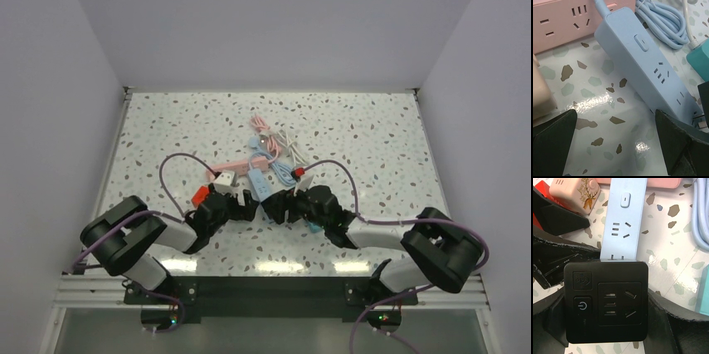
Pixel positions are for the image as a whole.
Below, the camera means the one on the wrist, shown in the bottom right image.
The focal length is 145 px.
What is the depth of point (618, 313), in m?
0.100
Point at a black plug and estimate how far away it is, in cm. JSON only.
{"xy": [606, 288], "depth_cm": 10.0}
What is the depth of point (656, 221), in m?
0.207
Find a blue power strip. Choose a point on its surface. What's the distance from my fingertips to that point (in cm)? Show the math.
Where the fingertips would meet: pixel (605, 285), depth ≈ 14.9 cm
Blue power strip: pixel (623, 218), depth ≈ 17.2 cm
Ahead = object depth - fingertip depth = 17.2 - 14.9 = 2.3 cm
Right of the fingertips ≈ 2.1 cm
Down from the fingertips ≈ -7.7 cm
Straight-line distance = √(ahead² + right² + down²) = √(2.3² + 2.1² + (-7.7)²) = 8.3 cm
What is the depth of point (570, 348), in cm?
22.1
